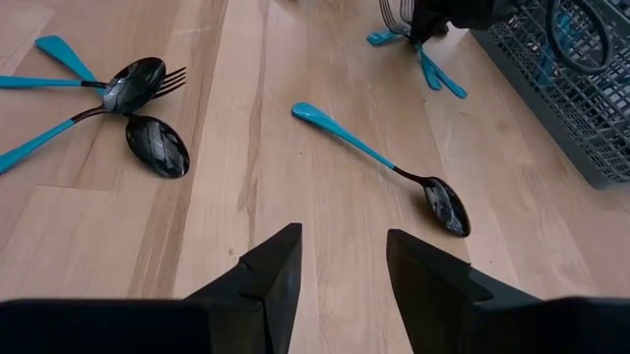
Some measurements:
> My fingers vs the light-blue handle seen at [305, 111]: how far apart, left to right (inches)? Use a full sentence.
Compared with the fingertips, the light-blue handle seen at [305, 111] sits off to the side by 0.8 inches to the left.
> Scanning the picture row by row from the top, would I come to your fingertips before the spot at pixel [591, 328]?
Yep.
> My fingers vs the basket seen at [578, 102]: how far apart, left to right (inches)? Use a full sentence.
Compared with the fingertips, the basket seen at [578, 102] sits off to the side by 12.2 inches to the right.
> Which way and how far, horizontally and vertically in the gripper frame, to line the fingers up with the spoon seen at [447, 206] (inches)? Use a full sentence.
In the end effector's frame, pointing the fingers straight at the spoon seen at [447, 206] calls for a shift of 4.1 inches to the right and 2.7 inches down.
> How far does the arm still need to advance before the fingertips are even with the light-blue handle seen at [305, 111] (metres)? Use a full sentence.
Along the tool axis, the light-blue handle seen at [305, 111] sits beyond the tool tip by 0.204 metres.
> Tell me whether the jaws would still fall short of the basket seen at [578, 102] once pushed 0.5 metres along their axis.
Nope
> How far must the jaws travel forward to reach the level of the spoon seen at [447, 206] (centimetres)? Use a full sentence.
The along-axis distance from the fingertips to the spoon seen at [447, 206] works out to 15.9 centimetres.
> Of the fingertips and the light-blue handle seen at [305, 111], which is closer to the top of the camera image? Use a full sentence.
The light-blue handle seen at [305, 111] is closer to the top edge than the fingertips.
